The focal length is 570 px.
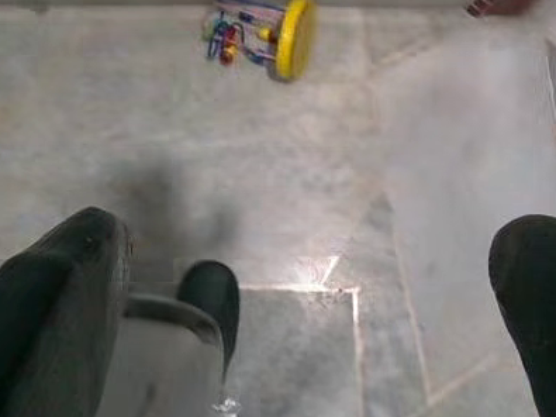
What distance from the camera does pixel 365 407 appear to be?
24.82 inches

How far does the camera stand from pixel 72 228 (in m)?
0.09

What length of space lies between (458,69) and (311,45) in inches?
6.79

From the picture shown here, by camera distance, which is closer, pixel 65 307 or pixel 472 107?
pixel 65 307

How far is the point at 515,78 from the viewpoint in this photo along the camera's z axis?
67.2 centimetres

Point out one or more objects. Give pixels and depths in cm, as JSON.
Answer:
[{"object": "small yellow-wheeled toy", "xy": [265, 34], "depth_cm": 65.0}, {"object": "stone floor", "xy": [96, 116], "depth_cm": 65.0}]

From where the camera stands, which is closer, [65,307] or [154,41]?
[65,307]

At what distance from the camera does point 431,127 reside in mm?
663

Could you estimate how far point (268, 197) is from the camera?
649 millimetres

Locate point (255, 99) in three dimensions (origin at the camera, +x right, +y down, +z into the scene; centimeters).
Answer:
(-2.6, -12.5, 65.7)

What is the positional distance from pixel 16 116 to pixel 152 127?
0.517 ft

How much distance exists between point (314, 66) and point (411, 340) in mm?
328

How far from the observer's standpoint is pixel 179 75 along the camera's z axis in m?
0.66

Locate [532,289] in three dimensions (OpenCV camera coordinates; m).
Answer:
(0.040, 0.013, 0.090)

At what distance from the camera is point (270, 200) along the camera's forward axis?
649mm

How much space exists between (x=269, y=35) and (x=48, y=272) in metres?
0.61

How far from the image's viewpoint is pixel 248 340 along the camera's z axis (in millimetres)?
633
